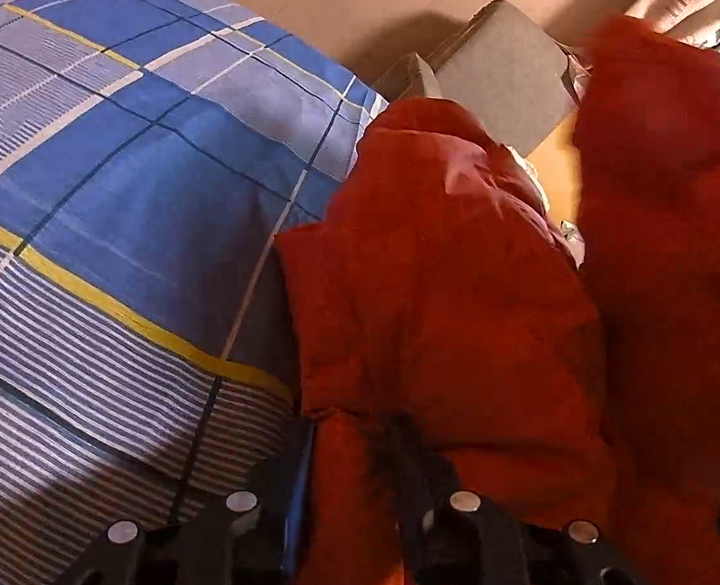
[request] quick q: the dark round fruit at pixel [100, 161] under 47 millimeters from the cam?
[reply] Not found
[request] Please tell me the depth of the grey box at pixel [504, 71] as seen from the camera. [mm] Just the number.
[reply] 921
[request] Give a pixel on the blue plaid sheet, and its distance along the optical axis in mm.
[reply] [51, 212], 114 millimeters
